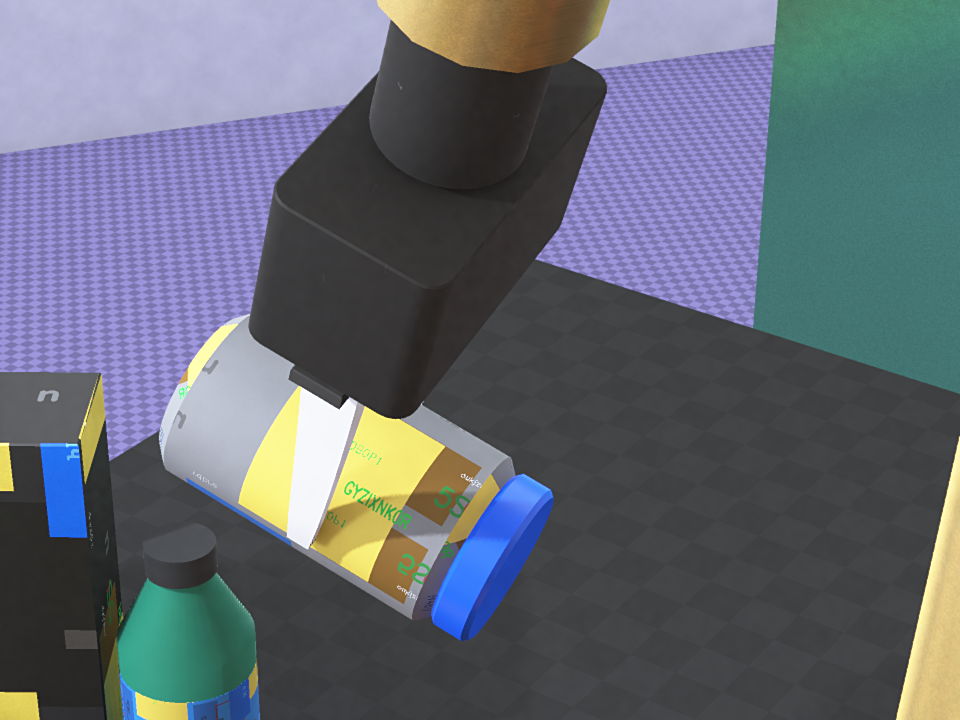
Of point column 461, row 96 and point column 781, row 587, the one farther from the camera is point column 781, row 587.
In the comparison between the jar located at column 390, row 498 and the bottle located at column 186, row 635, the closer to the camera is the jar.
The scene depth at point column 503, row 683 is 42.4 inches.
The distance from the camera to point column 0, row 593 is 35.9 inches.
Point column 186, row 560 sits 35.6 inches from the camera.
In this image, the depth of point column 235, row 415 is roughly 29.9 inches.
The distance from the camera to point column 789, row 158 is 78.9 inches.
